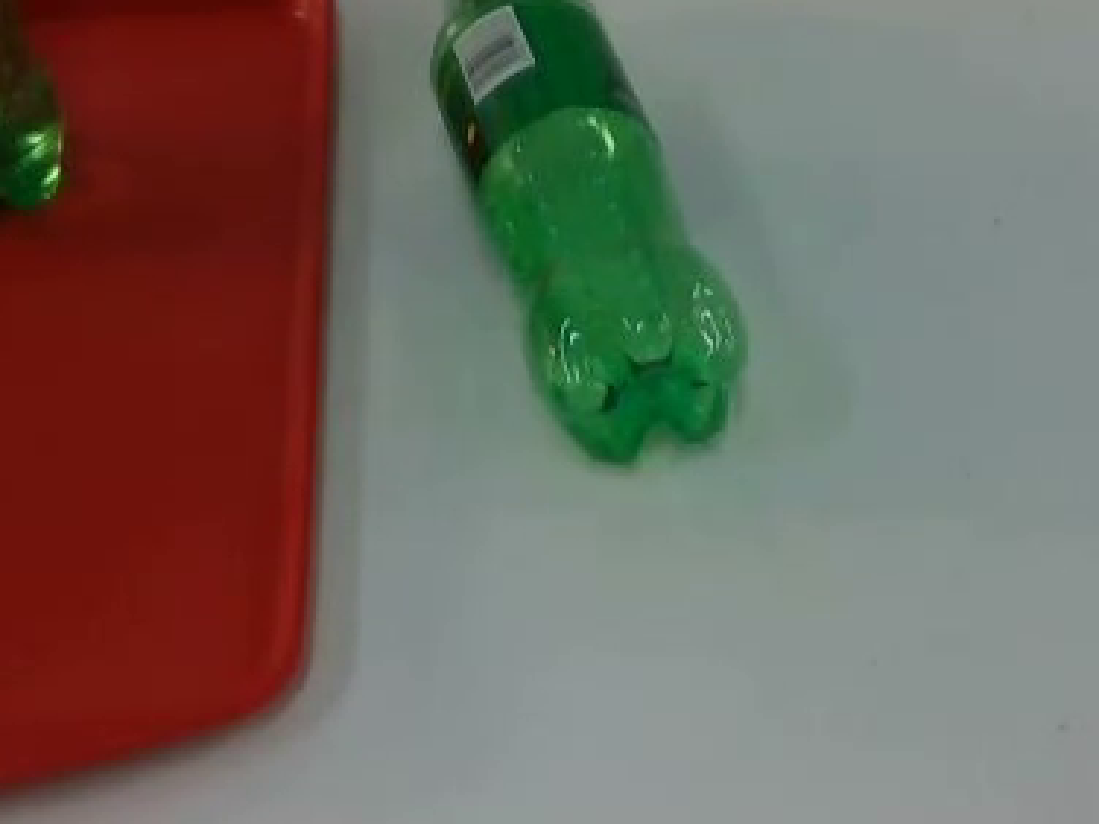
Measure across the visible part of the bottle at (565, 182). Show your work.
Real size ≈ 5.7 cm
Edge pixels: (480, 213), (659, 149)
Apparent size = √((659 - 480)² + (213 - 149)²) = 190 px
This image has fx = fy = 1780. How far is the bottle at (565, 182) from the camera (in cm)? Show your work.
Depth = focal length · real size / apparent size = 1780 · 5.7 / 190 = 53.4 cm
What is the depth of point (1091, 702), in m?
0.457
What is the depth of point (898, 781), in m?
0.444
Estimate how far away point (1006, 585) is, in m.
0.483
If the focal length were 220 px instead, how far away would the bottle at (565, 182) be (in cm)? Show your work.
Depth = focal length · real size / apparent size = 220 · 5.7 / 190 = 6.6 cm
